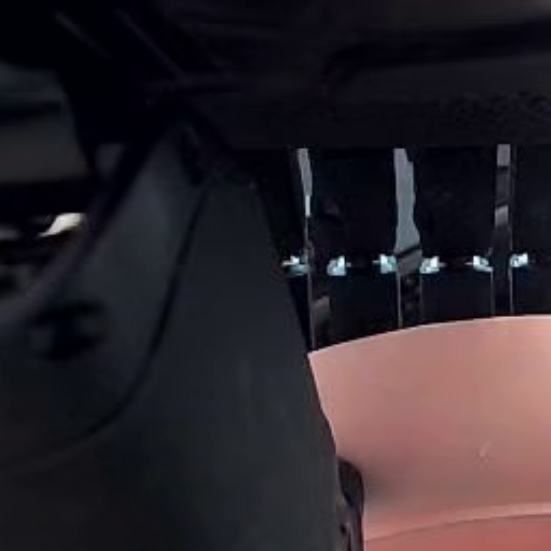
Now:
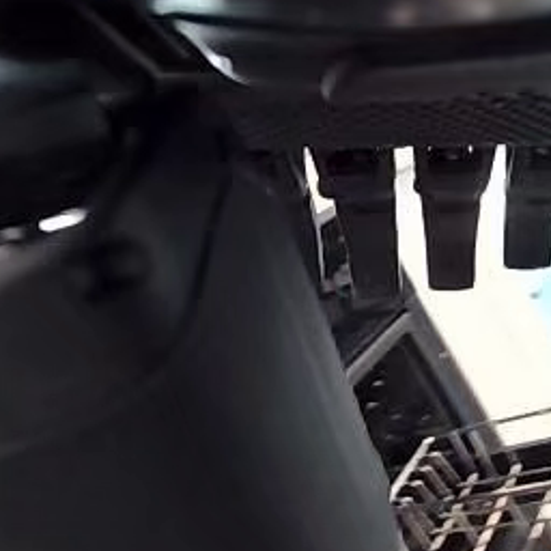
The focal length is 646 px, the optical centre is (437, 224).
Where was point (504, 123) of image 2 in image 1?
on the gripper
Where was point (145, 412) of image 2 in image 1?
on the gripper
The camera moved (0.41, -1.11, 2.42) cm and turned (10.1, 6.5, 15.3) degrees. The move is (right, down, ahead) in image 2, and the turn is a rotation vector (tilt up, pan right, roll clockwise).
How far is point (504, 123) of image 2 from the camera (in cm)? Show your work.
Match in image 1: it moves with the camera, so can't triangulate
Depth by eye ≈ 8.5 cm
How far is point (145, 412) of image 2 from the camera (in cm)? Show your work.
Match in image 1: it moves with the camera, so can't triangulate
Depth by eye ≈ 5.2 cm
